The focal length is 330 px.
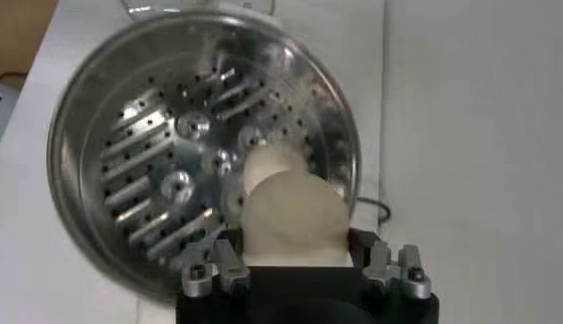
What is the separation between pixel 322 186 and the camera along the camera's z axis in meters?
0.230

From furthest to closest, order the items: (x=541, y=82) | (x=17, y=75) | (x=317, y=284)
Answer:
(x=17, y=75)
(x=541, y=82)
(x=317, y=284)

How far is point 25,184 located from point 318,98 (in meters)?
0.420

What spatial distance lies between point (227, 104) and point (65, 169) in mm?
187

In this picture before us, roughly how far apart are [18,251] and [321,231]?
0.438 m

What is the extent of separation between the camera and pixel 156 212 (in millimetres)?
360

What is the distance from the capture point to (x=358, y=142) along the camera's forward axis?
0.357m

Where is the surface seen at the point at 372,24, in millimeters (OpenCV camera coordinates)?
(193, -292, 696)

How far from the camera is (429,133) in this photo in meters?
0.512

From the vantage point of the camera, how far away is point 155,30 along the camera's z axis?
341 mm

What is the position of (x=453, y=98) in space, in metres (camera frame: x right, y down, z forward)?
(0.250, -0.093, 0.475)

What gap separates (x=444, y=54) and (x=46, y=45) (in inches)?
24.64

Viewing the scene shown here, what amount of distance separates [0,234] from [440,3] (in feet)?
2.428

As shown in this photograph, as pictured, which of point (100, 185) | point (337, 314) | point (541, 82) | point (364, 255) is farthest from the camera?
point (541, 82)

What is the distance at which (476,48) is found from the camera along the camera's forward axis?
457 mm

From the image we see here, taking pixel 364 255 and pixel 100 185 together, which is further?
pixel 100 185

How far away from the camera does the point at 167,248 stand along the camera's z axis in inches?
13.94

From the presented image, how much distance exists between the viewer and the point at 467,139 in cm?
44.3

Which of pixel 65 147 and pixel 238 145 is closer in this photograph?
pixel 65 147

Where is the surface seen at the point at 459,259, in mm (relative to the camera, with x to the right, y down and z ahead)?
(230, 125, 424)

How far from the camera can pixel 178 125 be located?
0.388 metres

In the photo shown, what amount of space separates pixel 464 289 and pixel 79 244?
425mm

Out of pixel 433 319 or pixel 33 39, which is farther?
pixel 33 39
